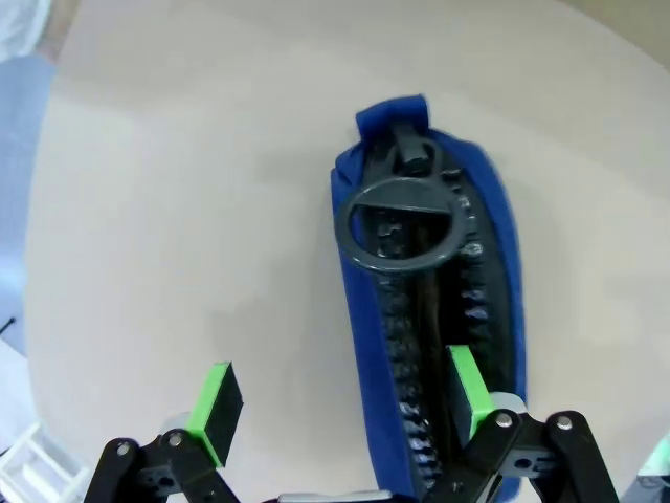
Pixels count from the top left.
What depth does the camera see point (x=516, y=175) at? Reply in plain English.
About 205 mm from the camera.

what depth is point (x=335, y=313) at
Reply in plain English.
I'd say 230 mm.

Depth check: which is nearer the camera, point (x=536, y=369) or point (x=529, y=463)? Reply in plain English.
Point (x=529, y=463) is the nearer one.

is the camera less than 570 mm away from point (x=123, y=212)
Yes

Estimate the distance between the camera and point (x=204, y=318). Reply in plain English.
Point (x=204, y=318) sits about 237 mm away.

Is point (x=527, y=260) less than 300 mm from the camera?
Yes

Could you work out the distance between point (x=516, y=175) and point (x=529, y=463)? Reply in plain English.
About 169 mm, straight-line.

